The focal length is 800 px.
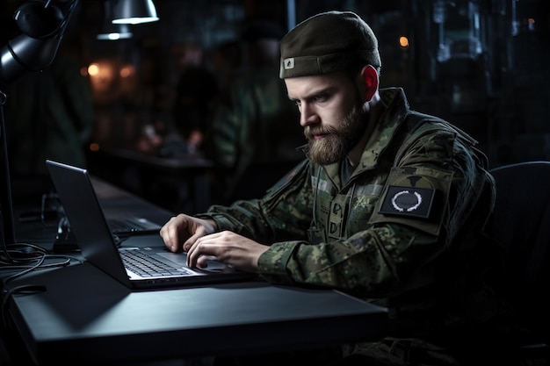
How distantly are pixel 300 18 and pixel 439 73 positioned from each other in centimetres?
218

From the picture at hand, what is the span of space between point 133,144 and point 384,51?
6873mm

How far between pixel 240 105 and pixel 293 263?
375 centimetres

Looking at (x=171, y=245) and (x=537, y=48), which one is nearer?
(x=171, y=245)

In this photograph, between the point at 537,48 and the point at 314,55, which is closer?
the point at 314,55

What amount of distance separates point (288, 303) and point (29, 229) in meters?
1.47

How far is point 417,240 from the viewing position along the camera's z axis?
59.2 inches

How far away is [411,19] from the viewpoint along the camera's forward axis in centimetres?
332

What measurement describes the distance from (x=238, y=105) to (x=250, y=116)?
116mm

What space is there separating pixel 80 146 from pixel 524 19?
3.61 meters

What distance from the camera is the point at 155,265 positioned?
177 centimetres

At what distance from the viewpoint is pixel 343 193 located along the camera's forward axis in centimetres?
190

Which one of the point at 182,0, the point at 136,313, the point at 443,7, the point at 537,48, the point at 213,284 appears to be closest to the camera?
the point at 136,313

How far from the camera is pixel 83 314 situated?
136cm

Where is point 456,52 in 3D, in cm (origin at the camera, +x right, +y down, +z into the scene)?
(68, -49, 298)

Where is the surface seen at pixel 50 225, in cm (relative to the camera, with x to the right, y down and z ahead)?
(-76, 14, 270)

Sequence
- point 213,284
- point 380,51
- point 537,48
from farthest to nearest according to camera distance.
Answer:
point 380,51 → point 537,48 → point 213,284

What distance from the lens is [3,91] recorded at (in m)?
2.21

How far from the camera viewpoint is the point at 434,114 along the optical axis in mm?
3135

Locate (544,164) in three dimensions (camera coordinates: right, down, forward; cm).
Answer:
(61, -4, 180)

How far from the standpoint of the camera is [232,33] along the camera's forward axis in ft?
32.3

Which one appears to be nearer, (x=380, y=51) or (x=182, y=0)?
(x=380, y=51)

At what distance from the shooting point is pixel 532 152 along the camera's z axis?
8.58 feet
